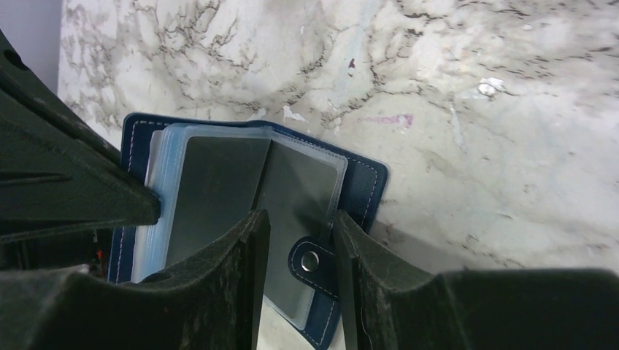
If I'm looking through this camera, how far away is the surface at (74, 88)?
43cm from the camera.

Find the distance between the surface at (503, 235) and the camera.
11cm or so.

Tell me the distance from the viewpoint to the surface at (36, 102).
About 12cm.

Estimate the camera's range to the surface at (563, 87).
Its depth is about 10cm.

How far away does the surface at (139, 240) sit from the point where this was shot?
I'd estimate 14cm.

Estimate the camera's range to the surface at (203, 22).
The camera is 22cm from the surface at (203, 22).

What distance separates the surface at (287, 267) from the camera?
The surface at (287, 267) sits about 18cm away.

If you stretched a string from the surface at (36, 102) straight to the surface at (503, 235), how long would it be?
roughly 18cm

